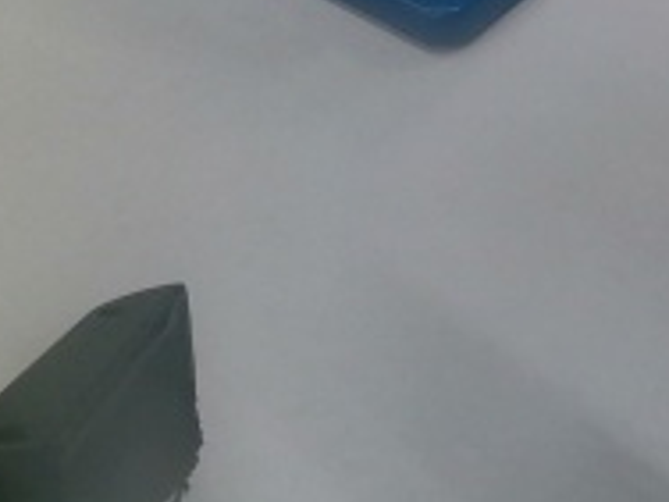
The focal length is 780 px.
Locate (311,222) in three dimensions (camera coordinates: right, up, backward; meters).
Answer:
(-0.005, 0.006, -0.180)

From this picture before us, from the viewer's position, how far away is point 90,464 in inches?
2.79

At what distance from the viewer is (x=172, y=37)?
0.23 metres

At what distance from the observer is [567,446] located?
0.14m

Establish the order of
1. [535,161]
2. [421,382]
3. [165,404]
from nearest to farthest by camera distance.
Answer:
1. [165,404]
2. [421,382]
3. [535,161]

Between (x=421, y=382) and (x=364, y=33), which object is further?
(x=364, y=33)

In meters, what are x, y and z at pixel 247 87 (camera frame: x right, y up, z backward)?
(-0.022, 0.043, -0.209)

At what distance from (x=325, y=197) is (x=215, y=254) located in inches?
1.12

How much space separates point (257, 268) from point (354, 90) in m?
0.06

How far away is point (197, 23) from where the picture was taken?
0.748 feet

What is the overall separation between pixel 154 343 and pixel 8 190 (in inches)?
5.48

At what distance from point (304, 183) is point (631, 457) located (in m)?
0.10

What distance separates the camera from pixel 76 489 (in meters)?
0.07

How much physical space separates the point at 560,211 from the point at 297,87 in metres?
0.08

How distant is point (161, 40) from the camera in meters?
0.23

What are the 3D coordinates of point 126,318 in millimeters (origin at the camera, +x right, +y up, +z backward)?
(-23, -8, -91)

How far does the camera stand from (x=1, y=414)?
2.81 inches

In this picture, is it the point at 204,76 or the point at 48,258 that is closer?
the point at 48,258

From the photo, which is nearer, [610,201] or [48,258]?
[610,201]

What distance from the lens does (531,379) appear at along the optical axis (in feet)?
0.48

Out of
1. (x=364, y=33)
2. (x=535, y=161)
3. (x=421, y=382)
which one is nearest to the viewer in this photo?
(x=421, y=382)

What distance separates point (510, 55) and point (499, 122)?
0.02 m

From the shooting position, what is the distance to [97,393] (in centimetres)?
7.4
